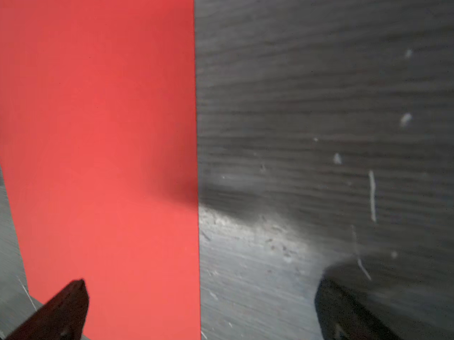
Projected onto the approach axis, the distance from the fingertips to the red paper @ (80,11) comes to 7.8 centimeters.
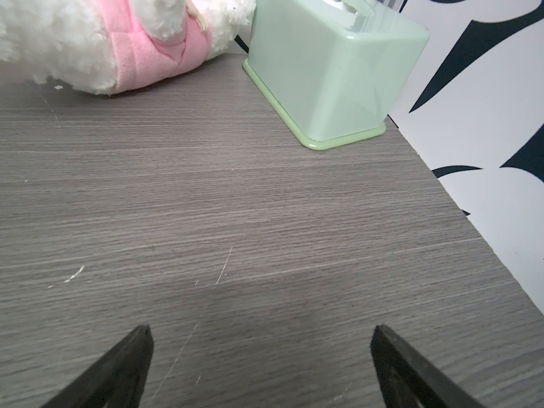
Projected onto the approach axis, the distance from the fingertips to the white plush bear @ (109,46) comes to 16.1 centimeters.
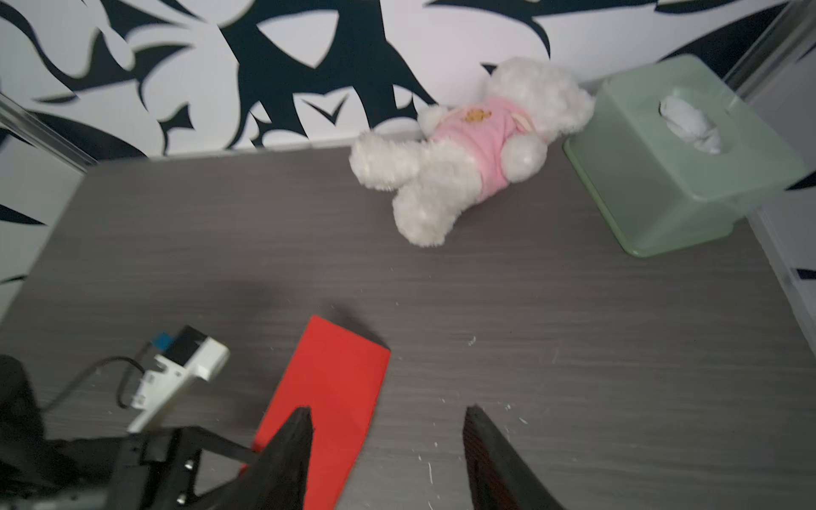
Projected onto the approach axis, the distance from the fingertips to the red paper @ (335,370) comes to 17.4 centimeters.
